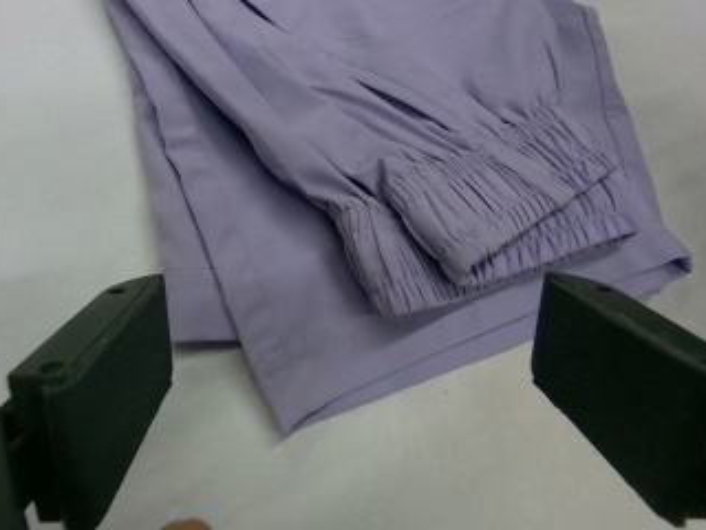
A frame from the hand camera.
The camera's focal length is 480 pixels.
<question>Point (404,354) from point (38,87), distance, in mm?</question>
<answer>Roughly 147 mm.</answer>
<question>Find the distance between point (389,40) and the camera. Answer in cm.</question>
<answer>Roughly 20.6 cm.</answer>
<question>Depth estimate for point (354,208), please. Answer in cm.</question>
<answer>Roughly 14.9 cm from the viewpoint.</answer>
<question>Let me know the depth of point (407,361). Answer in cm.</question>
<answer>The depth is 16.0 cm.</answer>
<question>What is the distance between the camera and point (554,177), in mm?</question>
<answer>It's about 188 mm away.</answer>
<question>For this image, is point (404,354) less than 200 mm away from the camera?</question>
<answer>Yes.</answer>
